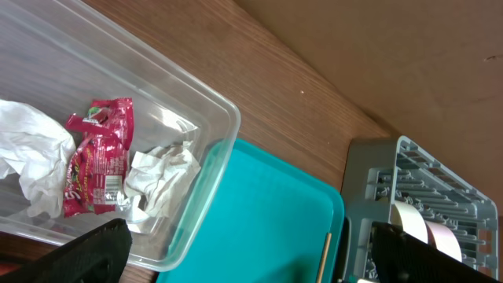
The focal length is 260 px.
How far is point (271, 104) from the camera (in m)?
0.451
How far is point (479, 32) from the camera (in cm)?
33.5
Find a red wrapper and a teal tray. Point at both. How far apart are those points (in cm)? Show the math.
Red wrapper: at (98, 166), depth ≈ 28.5 cm
Teal tray: at (277, 209), depth ≈ 43.0 cm
Offset in the image plane ≈ 23.1 cm
Depth offset = 43.0 - 28.5 = 14.5 cm
Straight-line distance = √(offset in the image plane² + depth offset²) = √(23.1² + 14.5²) = 27.3 cm
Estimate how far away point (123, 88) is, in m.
0.327
